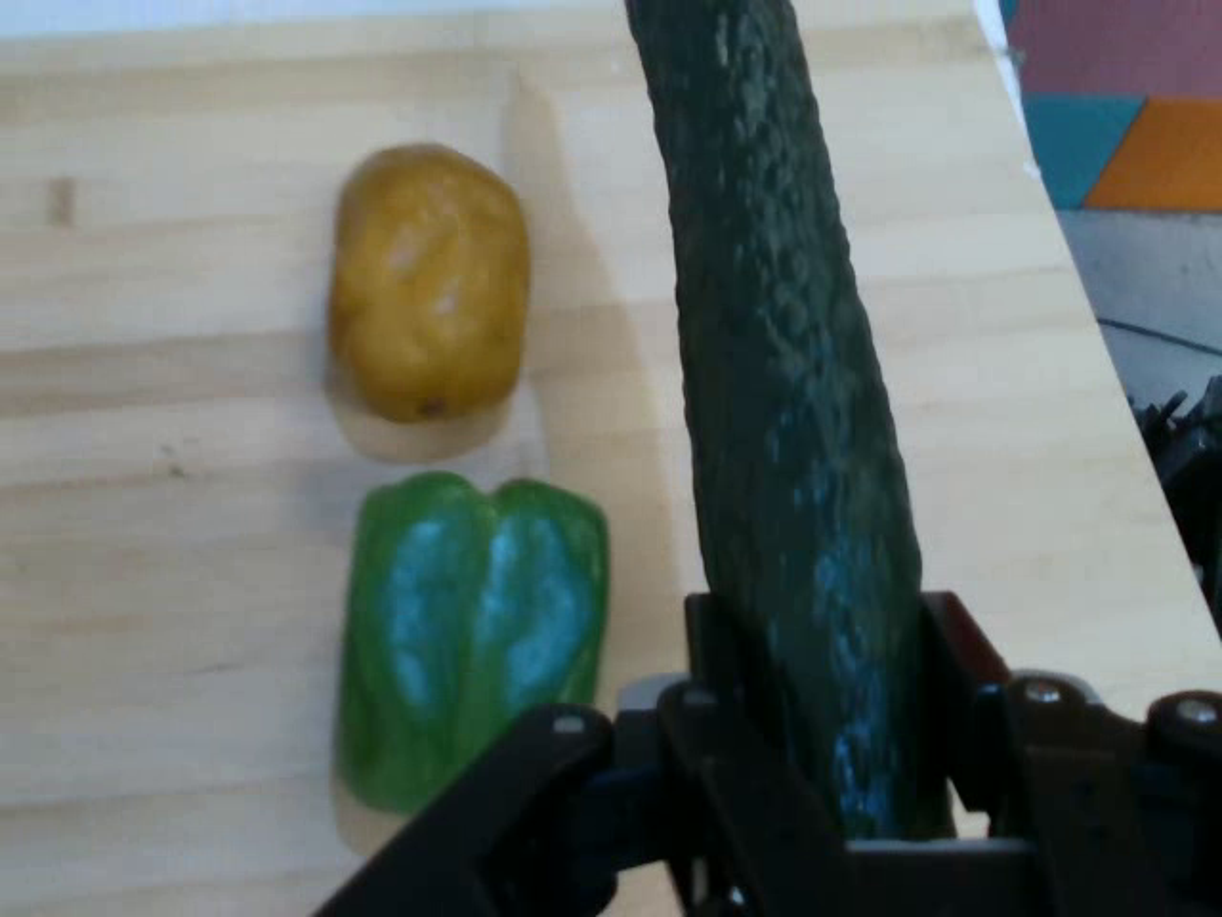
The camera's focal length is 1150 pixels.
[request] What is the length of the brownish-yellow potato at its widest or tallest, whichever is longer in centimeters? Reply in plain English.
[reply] The estimate for the length of the brownish-yellow potato is 8.5 cm.
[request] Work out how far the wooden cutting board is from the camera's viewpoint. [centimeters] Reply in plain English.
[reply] The distance from the camera to the wooden cutting board is 34.8 cm.
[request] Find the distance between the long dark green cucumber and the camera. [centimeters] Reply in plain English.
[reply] By my estimate, the long dark green cucumber is 16.8 cm from the camera.
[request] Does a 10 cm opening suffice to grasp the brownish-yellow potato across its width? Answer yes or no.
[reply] yes
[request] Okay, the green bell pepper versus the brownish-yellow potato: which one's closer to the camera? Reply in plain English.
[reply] Comparing how far the green bell pepper and the brownish-yellow potato are from the camera, the nearer is the green bell pepper.
